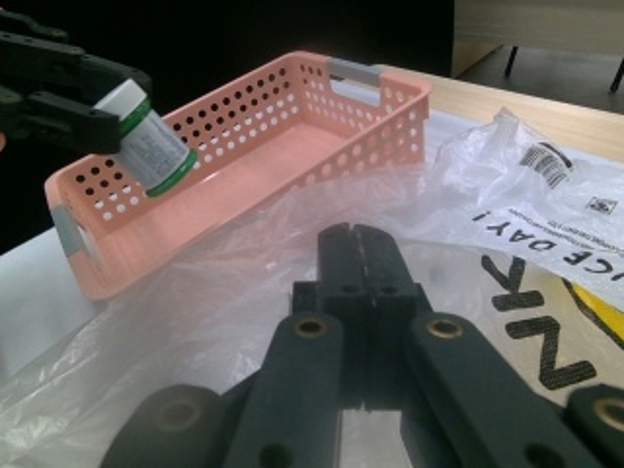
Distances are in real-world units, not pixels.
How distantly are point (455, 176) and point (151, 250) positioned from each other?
0.927 ft

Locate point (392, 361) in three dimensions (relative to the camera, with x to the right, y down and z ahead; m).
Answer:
(0.015, 0.024, 0.080)

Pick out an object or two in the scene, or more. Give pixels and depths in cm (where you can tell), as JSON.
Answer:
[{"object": "pink perforated basket", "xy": [289, 127], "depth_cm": 51.6}, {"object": "green-and-white label", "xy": [156, 149], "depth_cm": 22.7}, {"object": "crumpled clear plastic bag", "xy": [603, 244]}]

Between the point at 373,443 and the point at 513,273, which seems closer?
the point at 373,443

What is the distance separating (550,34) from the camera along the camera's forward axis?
4.502 feet

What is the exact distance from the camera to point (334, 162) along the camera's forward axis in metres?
0.307

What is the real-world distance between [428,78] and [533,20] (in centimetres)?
113.8

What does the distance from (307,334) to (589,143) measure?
1.367 feet

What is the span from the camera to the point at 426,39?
1.245 m

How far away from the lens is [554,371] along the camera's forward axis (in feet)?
0.743

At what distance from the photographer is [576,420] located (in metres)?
0.054

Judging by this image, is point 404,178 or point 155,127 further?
point 404,178

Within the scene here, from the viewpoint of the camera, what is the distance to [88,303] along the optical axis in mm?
373

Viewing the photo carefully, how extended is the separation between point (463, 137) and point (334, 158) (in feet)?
0.363

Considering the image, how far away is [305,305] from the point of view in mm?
87

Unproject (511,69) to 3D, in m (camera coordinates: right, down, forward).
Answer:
(0.883, -0.729, 1.859)

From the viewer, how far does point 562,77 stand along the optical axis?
5.602 feet

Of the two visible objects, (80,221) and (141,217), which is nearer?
(80,221)
